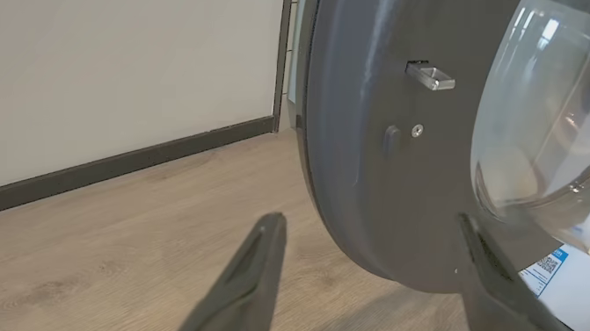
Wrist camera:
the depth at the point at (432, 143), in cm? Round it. about 22 cm
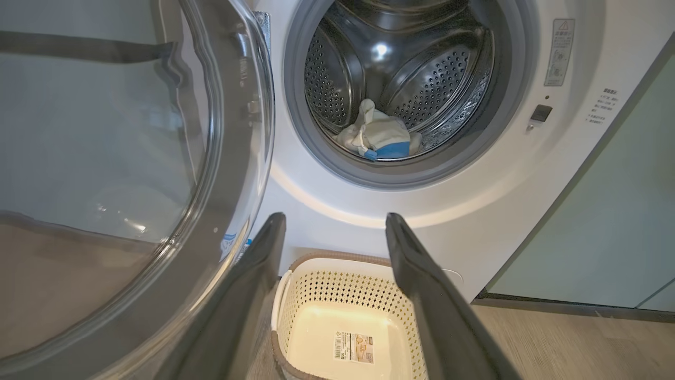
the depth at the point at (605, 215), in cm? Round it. about 42 cm
